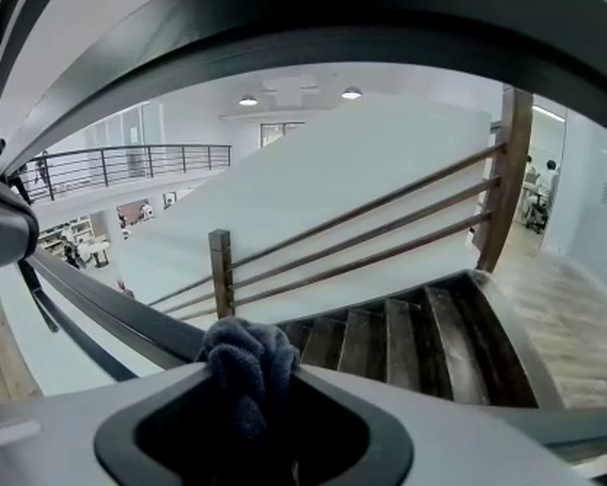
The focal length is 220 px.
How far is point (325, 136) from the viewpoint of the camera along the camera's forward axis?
138.0 centimetres

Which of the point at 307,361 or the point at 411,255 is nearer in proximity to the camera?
the point at 307,361

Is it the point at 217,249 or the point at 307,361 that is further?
the point at 217,249

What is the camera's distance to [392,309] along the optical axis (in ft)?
4.478

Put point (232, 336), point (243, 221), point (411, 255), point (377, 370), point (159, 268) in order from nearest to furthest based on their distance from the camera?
point (232, 336)
point (377, 370)
point (411, 255)
point (243, 221)
point (159, 268)

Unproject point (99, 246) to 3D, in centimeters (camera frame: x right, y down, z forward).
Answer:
(-700.1, 2.5, 561.8)

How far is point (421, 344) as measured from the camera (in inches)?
43.07

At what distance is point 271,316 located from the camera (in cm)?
195.5

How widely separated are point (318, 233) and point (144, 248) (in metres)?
2.158

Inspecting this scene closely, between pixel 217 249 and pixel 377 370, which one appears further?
pixel 217 249

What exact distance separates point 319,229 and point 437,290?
2.867 feet

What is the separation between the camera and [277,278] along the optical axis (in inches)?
71.62

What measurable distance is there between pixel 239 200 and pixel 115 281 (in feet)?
19.399

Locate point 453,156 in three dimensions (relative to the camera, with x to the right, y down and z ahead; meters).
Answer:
(0.911, -0.516, 1.204)

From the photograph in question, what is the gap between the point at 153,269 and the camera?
7.667ft

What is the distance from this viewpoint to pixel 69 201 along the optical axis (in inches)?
100.59

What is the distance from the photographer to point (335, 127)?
134.8 cm

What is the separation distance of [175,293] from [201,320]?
46.6 cm

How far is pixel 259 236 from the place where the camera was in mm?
1745

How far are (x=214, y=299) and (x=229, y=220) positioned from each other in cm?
90.3

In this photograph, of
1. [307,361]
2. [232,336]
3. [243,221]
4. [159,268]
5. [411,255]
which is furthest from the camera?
[159,268]

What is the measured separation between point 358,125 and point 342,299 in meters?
1.209

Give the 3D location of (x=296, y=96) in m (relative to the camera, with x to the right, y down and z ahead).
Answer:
(-0.063, -3.827, 5.257)
